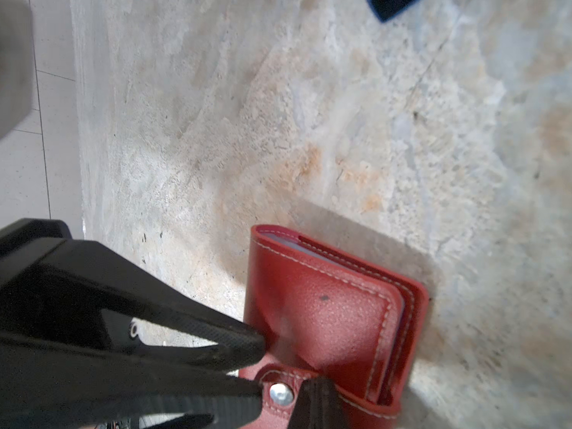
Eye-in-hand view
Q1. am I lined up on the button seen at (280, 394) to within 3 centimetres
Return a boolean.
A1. true

